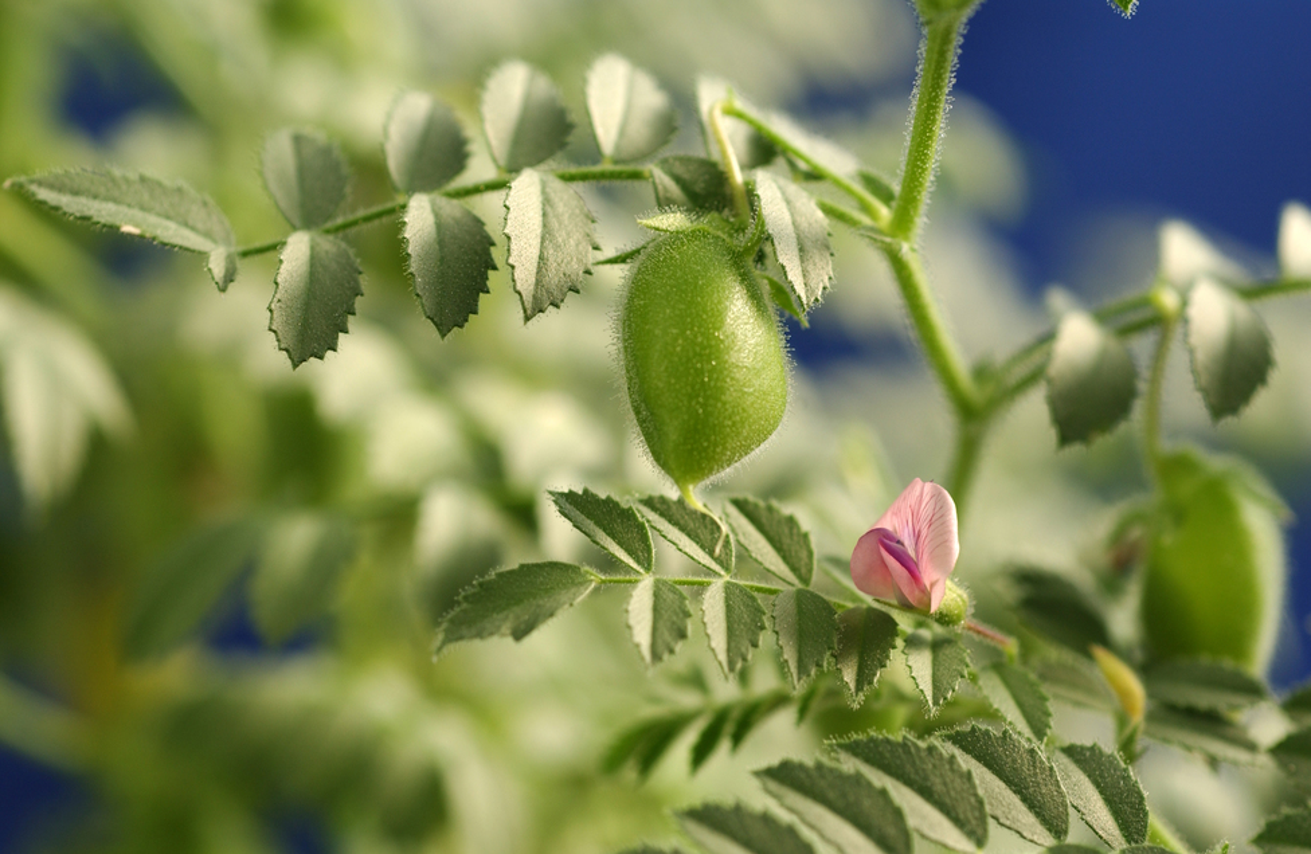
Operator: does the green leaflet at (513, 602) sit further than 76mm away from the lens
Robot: Yes
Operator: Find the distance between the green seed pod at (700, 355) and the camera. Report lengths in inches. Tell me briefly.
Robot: From the lens, the green seed pod at (700, 355) is about 5.8in away.
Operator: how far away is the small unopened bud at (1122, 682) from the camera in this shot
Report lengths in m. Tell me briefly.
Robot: In this image, the depth of the small unopened bud at (1122, 682) is roughly 0.170m.
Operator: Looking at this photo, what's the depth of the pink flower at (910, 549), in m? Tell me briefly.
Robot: Measured from the camera, the pink flower at (910, 549) is 0.147m away.
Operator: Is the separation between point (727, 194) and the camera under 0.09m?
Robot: No
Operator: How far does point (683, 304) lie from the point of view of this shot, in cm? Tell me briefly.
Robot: In camera coordinates, point (683, 304) has a depth of 14.8cm.
